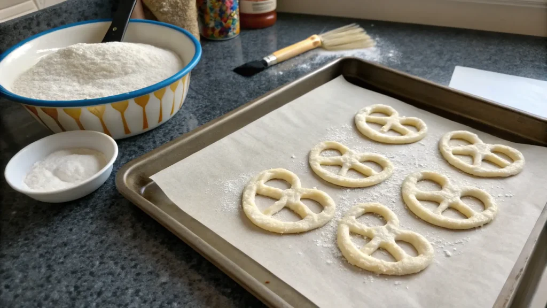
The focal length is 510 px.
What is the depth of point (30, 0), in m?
0.60
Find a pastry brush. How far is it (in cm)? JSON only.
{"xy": [310, 43], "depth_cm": 72.1}
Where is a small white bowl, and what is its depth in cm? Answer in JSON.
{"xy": [59, 145], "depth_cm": 49.0}
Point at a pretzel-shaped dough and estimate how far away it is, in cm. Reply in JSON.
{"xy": [447, 201], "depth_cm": 48.1}
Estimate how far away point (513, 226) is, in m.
0.46
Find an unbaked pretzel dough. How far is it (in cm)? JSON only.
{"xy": [382, 241], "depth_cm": 44.6}
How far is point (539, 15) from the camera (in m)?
0.71
